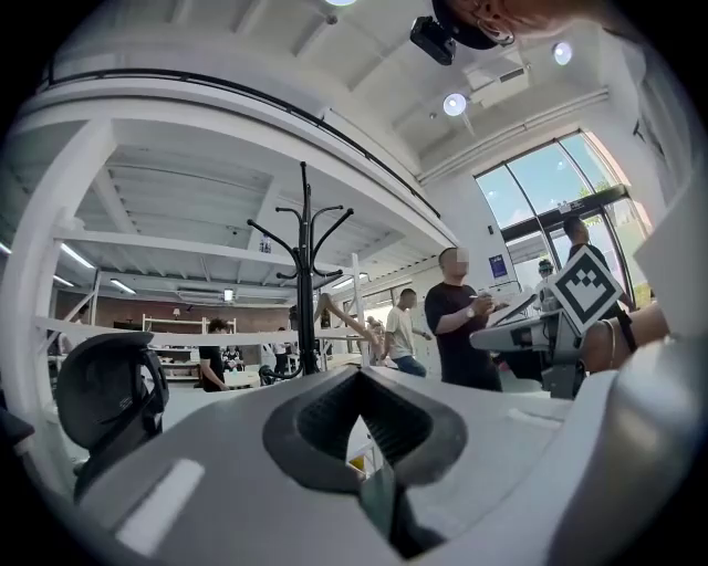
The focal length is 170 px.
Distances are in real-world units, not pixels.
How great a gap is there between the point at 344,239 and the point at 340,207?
206.6 cm

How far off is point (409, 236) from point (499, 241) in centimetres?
233.2

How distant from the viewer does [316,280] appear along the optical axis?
1.36 meters

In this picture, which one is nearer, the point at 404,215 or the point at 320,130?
the point at 320,130

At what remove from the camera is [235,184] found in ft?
4.28

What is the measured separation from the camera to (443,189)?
3737 mm

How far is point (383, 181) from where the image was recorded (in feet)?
5.33

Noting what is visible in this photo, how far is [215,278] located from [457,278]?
5.620ft

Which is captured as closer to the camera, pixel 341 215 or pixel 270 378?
pixel 270 378

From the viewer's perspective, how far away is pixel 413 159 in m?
3.67

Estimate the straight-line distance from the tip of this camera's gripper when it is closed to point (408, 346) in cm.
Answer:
224.0

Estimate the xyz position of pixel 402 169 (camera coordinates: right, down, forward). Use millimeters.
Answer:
(1099, -2708, 3461)

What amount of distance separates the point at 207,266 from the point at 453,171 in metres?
5.21

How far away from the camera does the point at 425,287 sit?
13.066ft

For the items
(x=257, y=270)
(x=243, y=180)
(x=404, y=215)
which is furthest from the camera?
(x=404, y=215)

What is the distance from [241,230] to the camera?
2.01 m

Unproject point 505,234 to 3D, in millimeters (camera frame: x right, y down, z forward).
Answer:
(3250, -1050, 2854)

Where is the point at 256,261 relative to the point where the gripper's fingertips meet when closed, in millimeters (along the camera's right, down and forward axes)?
(-525, -165, 675)

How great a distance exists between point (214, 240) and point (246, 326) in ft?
10.04

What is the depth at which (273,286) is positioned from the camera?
133.5 cm

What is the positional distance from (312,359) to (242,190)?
1832 millimetres

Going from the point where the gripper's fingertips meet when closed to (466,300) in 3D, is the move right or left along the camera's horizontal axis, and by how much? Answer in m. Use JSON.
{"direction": "right", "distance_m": 0.711}

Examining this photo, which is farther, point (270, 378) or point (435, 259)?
point (435, 259)

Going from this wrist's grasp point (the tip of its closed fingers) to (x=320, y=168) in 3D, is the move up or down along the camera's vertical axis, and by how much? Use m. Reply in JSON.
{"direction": "up", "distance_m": 0.951}

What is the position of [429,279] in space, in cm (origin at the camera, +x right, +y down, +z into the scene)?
(181.9, -9.2, 391.7)

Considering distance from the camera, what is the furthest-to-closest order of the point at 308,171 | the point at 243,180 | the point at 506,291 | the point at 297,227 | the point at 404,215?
the point at 506,291 > the point at 297,227 > the point at 404,215 > the point at 243,180 > the point at 308,171

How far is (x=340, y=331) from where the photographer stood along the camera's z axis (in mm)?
975
